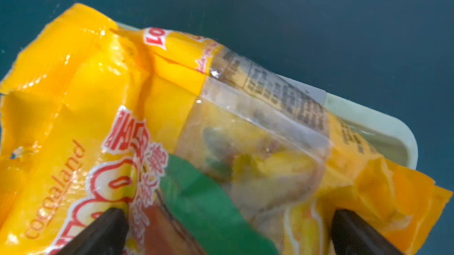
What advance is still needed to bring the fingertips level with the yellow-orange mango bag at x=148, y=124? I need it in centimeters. approximately 1.4 centimeters
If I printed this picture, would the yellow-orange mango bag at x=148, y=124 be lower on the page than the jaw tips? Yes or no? no
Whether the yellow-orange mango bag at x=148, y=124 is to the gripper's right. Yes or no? no
